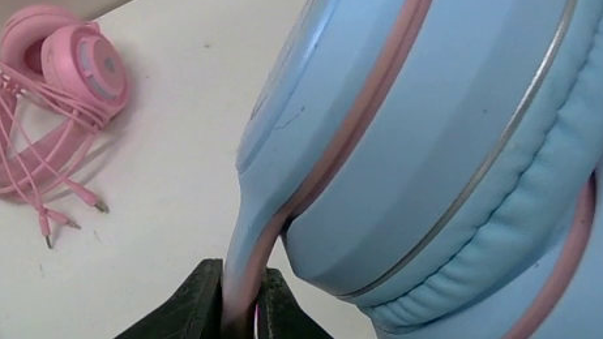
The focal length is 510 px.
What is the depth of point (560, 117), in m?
0.083
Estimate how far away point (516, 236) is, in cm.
8.9
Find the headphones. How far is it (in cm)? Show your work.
Pixel: (59, 63)
Endpoints: (31, 203), (67, 12)
Apparent size = √((67 - 31)² + (203 - 12)²) = 194 px
True size ≈ 21.1 cm
Depth = focal length × true size / apparent size = 510 × 21.1 / 194 = 55.5 cm
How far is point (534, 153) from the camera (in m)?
0.084
